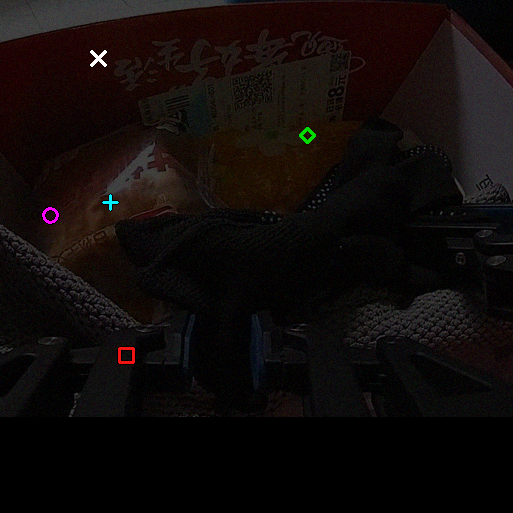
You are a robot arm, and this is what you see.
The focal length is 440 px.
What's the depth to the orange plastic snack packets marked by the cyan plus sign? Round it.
17 cm

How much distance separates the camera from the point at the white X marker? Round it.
20 cm

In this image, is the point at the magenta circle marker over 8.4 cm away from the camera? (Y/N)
Y

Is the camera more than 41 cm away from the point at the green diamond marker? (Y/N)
N

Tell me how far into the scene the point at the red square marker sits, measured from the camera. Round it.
9 cm

